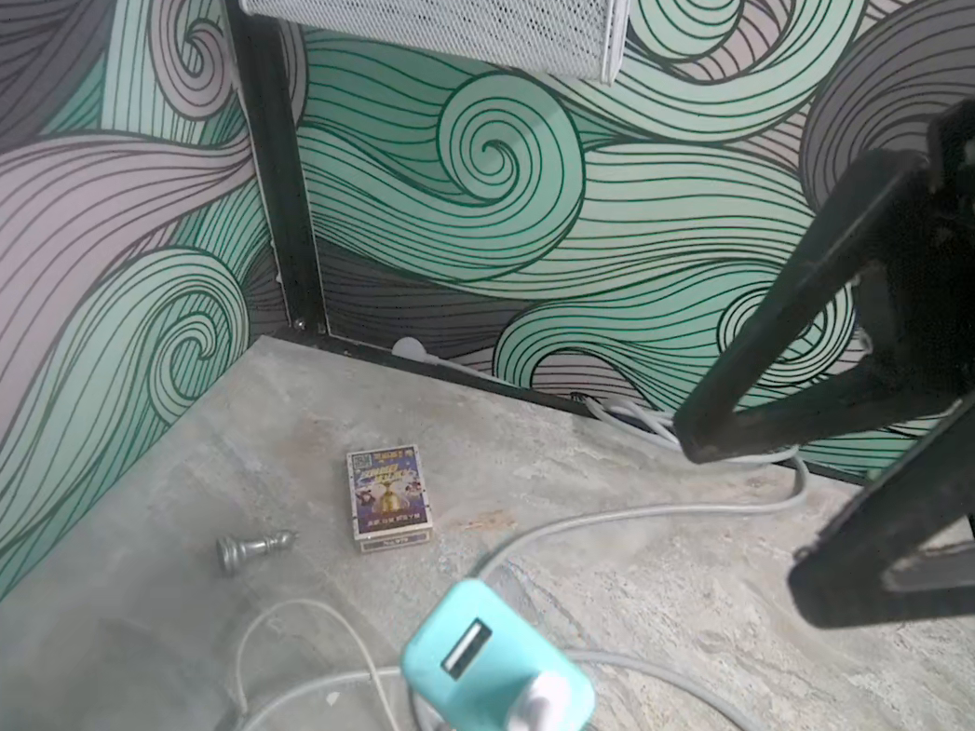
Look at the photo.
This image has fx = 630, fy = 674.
Q: I'd like to know the width of the card deck. (Unit: millimeters) Just the number.
A: 57
Q: Find the real distance, not the image one, between the card deck at x=388, y=500 and the teal charger block at x=497, y=695. (Unit: millimeters) Just the number.
A: 383
Q: How far is the card deck from me, looking through this camera (millimeters)? Just the number.
A: 498
Q: How far does the camera sit from the teal charger block (millimeters)? Just the number.
A: 129
